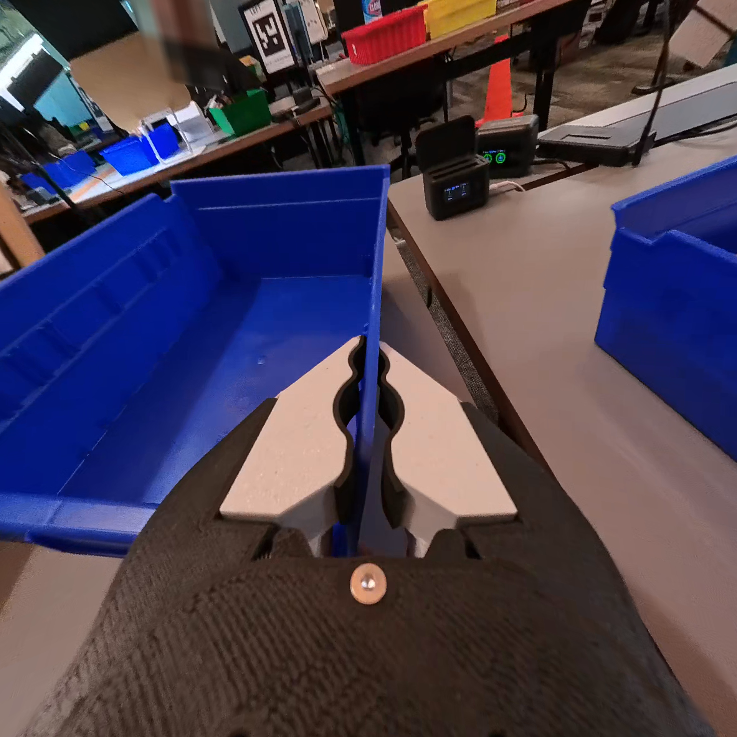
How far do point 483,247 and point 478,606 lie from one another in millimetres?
366

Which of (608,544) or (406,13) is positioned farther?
(406,13)

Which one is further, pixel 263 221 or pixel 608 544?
pixel 263 221

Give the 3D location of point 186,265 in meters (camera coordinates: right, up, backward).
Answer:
(-0.173, 0.098, -0.294)

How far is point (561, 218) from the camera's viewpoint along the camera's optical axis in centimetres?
34.5

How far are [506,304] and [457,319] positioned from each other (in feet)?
0.149

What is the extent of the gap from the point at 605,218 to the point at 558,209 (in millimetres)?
50

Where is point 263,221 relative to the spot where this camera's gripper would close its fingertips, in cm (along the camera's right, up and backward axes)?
(-10.2, 12.8, -14.7)

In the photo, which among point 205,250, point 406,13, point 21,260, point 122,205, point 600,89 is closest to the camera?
point 205,250

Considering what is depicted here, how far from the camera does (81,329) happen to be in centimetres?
20.4

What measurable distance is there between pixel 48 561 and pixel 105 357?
0.155 meters

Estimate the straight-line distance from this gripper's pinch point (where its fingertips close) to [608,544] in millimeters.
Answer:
159

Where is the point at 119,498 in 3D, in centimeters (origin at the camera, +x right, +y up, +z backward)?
(-14.7, -7.7, -18.3)

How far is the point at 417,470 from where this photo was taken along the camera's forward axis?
7.3cm

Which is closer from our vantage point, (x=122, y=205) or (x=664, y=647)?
(x=664, y=647)

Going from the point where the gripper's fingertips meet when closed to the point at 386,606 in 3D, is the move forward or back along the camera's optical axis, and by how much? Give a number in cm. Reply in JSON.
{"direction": "back", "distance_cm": 10.5}

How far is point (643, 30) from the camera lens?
10.803ft

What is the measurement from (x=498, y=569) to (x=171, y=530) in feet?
0.200

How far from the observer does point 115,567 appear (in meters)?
0.210

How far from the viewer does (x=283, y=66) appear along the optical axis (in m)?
1.865

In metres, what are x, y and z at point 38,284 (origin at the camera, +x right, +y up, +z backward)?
(-0.195, 0.050, -0.183)

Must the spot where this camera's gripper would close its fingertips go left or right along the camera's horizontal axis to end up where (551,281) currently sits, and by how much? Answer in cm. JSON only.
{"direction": "right", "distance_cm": 17.0}

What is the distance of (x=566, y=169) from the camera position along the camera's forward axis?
415 mm

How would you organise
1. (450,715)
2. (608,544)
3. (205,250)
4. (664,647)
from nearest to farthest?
1. (450,715)
2. (664,647)
3. (608,544)
4. (205,250)

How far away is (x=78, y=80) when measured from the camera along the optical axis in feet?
3.715

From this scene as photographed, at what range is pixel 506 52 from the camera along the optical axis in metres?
1.302

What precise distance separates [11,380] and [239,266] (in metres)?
0.210
